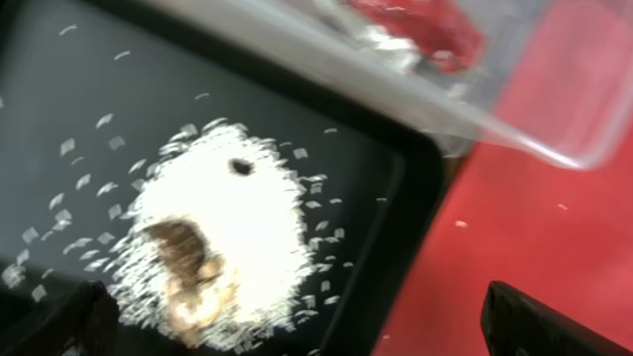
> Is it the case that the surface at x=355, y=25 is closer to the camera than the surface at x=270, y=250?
Yes.
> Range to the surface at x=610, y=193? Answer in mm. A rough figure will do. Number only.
314
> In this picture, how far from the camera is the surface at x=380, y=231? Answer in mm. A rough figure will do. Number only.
261
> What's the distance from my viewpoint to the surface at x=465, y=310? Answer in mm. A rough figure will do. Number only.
294
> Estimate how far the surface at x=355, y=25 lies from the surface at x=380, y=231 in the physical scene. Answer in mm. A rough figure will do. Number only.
133
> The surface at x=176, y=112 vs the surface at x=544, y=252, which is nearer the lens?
surface at x=176, y=112
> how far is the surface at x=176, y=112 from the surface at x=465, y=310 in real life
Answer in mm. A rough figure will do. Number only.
248
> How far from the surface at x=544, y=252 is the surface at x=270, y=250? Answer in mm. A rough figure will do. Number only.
215
